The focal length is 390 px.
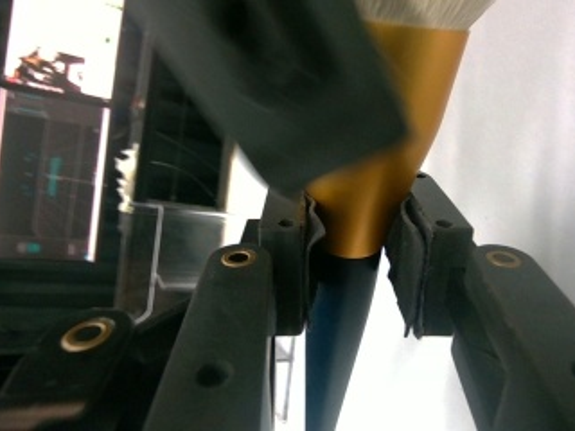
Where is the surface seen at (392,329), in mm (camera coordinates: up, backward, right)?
(-47, -158, 44)

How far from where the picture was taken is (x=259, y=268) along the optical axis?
72 millimetres

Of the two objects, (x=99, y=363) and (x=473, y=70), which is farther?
(x=473, y=70)

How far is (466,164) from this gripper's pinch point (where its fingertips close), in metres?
0.06

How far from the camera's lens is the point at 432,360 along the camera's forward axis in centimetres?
13.5

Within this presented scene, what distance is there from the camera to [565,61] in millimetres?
101

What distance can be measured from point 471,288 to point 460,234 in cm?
1.2

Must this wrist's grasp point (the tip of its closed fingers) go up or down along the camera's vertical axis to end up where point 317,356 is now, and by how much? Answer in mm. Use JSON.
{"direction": "down", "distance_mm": 43}

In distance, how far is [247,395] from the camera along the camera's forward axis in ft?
0.16

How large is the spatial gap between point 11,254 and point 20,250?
29mm

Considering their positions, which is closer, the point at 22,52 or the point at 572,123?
the point at 572,123

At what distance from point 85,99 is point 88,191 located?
13.74 inches

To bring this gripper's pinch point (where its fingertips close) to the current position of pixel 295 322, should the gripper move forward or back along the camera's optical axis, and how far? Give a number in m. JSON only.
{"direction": "back", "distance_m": 0.020}

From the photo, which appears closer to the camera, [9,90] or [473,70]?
[473,70]

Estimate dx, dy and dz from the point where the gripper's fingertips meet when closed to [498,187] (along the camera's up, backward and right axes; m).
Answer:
(0.004, -0.010, 0.052)

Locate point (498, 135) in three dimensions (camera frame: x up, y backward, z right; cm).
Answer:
(2.6, -11.9, 6.8)

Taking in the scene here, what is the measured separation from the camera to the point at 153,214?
24.8 cm

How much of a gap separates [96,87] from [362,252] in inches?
67.82

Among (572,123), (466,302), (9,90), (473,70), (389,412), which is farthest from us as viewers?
(9,90)

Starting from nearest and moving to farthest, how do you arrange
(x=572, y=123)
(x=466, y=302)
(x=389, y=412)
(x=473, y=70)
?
(x=466, y=302), (x=572, y=123), (x=473, y=70), (x=389, y=412)

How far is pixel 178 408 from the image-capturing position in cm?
4.7

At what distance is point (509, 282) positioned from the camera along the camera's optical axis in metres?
0.06

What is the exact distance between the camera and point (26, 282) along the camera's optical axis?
156.4 centimetres

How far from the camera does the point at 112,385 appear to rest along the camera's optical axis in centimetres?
5.6

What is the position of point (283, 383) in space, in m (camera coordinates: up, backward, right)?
(-0.103, -0.239, -0.002)

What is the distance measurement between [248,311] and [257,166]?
0.074 ft

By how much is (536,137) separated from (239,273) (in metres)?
0.10
